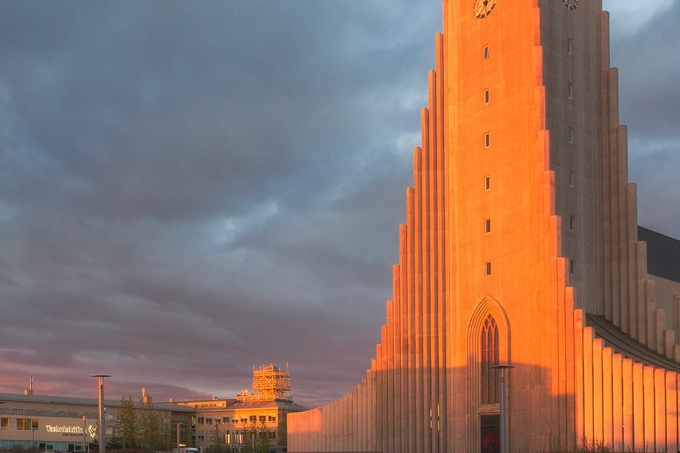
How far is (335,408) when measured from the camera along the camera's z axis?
62.0m

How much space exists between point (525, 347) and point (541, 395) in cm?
286

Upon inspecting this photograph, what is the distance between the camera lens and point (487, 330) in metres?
55.2

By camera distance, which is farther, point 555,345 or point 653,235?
point 653,235

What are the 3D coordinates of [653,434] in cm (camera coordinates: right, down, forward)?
(1423, 942, 4532)

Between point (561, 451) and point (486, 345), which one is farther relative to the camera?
point (486, 345)

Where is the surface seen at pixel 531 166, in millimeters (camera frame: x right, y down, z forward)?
(10449, -3344, 53175)

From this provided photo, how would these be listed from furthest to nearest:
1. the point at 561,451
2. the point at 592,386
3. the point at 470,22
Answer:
the point at 470,22
the point at 592,386
the point at 561,451

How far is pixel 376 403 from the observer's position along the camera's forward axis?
5985 centimetres

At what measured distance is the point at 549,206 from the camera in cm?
5165

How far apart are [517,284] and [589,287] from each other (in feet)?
13.8

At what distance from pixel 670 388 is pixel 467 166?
58.9ft

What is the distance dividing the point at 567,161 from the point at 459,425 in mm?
16136

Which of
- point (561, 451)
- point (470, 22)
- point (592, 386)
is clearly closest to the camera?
point (561, 451)

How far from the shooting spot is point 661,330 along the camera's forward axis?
50.7 m

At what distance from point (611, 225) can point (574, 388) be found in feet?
33.9

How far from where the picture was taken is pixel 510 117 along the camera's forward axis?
2164 inches

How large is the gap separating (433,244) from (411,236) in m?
1.51

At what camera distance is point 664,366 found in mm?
47520

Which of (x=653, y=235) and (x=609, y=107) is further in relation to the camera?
(x=653, y=235)

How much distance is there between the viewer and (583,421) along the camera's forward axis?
159 ft

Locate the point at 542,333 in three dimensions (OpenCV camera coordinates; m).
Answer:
(10.46, 5.50, 50.99)

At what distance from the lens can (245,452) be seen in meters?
37.4
